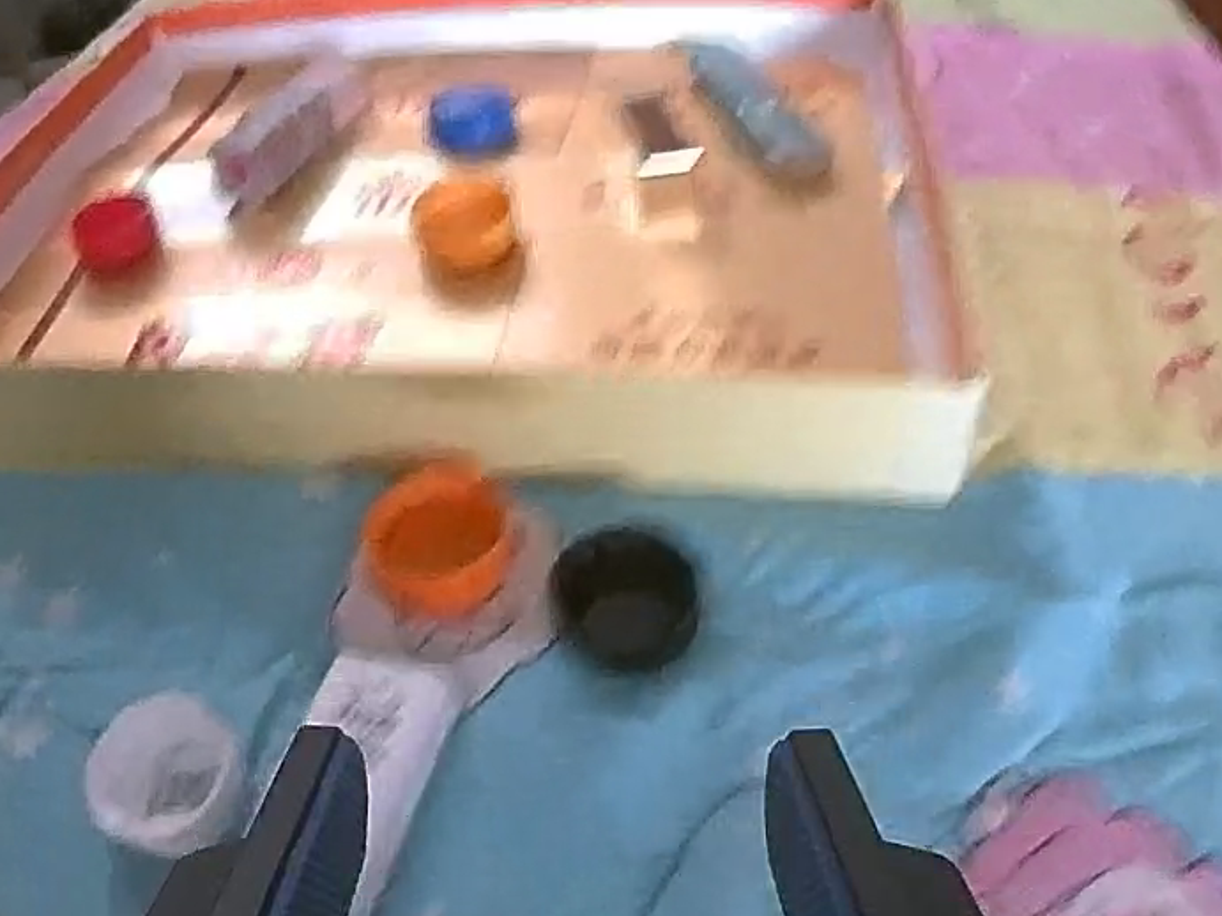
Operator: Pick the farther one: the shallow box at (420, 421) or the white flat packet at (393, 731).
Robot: shallow box
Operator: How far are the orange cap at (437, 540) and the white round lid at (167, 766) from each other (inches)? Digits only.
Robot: 2.9
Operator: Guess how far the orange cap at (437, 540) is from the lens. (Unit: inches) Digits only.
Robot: 9.1
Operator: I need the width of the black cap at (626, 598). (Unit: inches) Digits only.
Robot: 1.1
